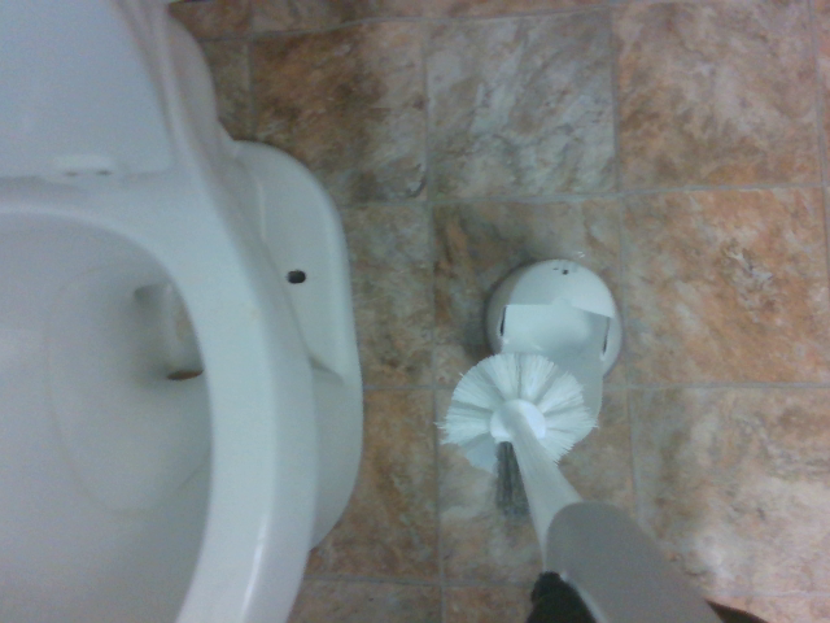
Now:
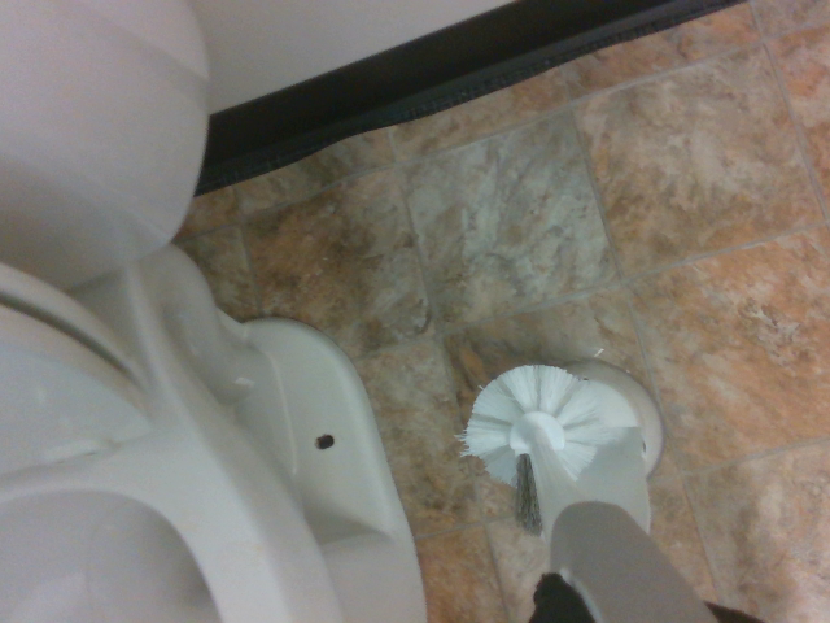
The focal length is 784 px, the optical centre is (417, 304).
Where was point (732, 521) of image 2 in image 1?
[661, 437]
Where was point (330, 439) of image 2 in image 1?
[301, 276]
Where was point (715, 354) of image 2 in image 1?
[688, 284]
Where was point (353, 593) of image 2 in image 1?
hidden
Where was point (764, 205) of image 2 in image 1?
[769, 154]
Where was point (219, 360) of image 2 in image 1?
[209, 163]
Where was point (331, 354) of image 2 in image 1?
[316, 196]
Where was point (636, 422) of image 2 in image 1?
[615, 312]
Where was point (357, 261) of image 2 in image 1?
[362, 110]
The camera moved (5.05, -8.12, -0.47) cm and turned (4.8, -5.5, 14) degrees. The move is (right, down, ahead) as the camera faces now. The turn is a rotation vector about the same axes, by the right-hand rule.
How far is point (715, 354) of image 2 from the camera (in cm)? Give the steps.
Match in image 1: (688, 284)
Lens distortion: small
Corrected for the turn = (688, 284) rotated by (-4.8, 5.5, -14) degrees = (769, 273)
Parallax in y = 273 − 354 = -81 px
Pixels from centre = 273 − 304 = -31 px
Depth = (focal length × move down − pixels from centre × move ahead) / parallax = (784 × (-8.12) − (-31) × (-0.47)) / (-81) = (-6366.08 − 14.57) / (-81) = -6380.65 / (-81) = 78.8 cm
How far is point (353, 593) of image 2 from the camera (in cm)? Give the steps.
Match in image 1: hidden, so can't triangulate
Depth ≈ 71.6 cm
